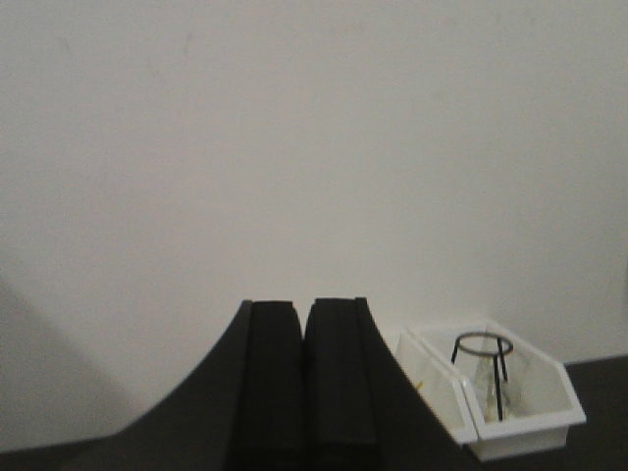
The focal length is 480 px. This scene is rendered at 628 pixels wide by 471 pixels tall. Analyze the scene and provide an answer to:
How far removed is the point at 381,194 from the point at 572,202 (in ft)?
1.192

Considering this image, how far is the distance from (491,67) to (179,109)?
511mm

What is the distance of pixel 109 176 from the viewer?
2.329ft

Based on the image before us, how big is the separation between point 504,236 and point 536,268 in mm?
90

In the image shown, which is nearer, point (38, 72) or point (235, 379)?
point (235, 379)

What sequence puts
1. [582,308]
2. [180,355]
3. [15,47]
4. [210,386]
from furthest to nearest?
[582,308] > [180,355] > [15,47] > [210,386]

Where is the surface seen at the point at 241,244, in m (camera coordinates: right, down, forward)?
(-0.094, 0.048, 0.762)

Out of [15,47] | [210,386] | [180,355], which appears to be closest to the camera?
[210,386]

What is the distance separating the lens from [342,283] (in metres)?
0.806

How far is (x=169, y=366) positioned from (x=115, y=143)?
0.356 m

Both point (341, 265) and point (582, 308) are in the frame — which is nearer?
point (341, 265)

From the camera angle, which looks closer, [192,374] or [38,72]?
[192,374]

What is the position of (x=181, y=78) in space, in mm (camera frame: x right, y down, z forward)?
(-177, -201, 712)

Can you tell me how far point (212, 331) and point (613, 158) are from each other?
771 millimetres

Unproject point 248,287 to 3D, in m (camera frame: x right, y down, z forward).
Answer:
(-0.084, 0.119, 0.775)

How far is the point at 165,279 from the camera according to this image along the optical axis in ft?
2.448

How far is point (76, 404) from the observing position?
0.748 meters

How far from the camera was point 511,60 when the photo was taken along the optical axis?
80.8 centimetres

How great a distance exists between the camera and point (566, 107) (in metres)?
0.840

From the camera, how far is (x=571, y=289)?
0.898 m

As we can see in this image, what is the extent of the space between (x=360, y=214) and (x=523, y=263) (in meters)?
0.323

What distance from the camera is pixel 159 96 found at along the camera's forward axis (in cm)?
71.0

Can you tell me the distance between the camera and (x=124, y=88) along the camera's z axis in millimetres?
700
